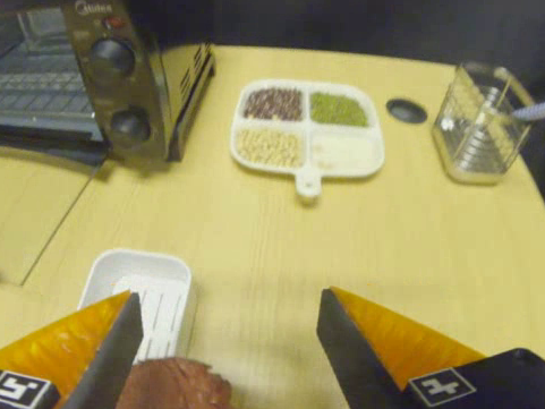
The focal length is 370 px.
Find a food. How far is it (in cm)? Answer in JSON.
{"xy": [270, 147], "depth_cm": 36.3}
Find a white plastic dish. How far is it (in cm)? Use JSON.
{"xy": [340, 147], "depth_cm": 36.0}
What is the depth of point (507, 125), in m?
0.269
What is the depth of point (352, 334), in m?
0.104
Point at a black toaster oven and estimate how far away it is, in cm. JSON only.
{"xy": [53, 62], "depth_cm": 46.2}
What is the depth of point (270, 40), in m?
0.616
